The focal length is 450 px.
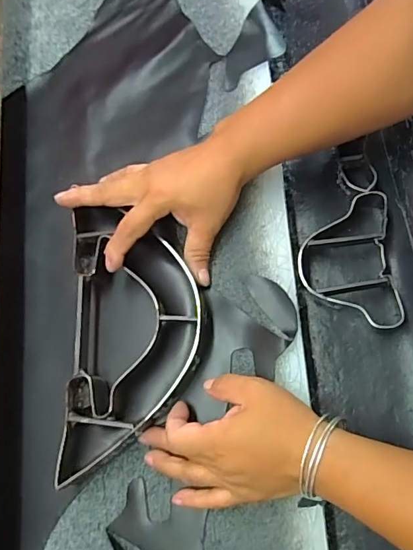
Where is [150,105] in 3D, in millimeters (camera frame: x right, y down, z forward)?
(-53, -174, 509)

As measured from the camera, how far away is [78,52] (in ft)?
1.791

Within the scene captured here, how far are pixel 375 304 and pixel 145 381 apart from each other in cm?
22.9

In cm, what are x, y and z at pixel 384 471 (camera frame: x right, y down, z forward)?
(12.3, 13.6, 28.7)

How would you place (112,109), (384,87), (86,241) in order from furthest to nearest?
1. (112,109)
2. (86,241)
3. (384,87)

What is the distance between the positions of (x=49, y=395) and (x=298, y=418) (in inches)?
9.77

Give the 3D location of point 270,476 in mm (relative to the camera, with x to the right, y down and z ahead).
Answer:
(50, 154, 331)

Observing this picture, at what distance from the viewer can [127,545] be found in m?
0.382

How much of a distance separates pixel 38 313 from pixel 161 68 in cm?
28.4

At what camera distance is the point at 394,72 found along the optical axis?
363mm

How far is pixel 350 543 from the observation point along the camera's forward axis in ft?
1.206

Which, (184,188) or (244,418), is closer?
(244,418)

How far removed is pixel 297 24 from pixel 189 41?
0.132 metres

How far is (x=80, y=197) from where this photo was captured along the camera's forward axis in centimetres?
43.8

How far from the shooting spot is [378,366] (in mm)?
405

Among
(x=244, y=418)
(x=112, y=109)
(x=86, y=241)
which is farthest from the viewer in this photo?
(x=112, y=109)

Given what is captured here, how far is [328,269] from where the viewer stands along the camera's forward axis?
1.467 ft

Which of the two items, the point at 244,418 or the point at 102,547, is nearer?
the point at 244,418

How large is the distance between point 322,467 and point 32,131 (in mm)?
440

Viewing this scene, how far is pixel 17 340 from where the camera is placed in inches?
24.74

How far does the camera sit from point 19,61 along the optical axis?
0.562 m

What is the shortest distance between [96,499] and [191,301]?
0.624 ft

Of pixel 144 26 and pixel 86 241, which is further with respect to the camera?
pixel 144 26
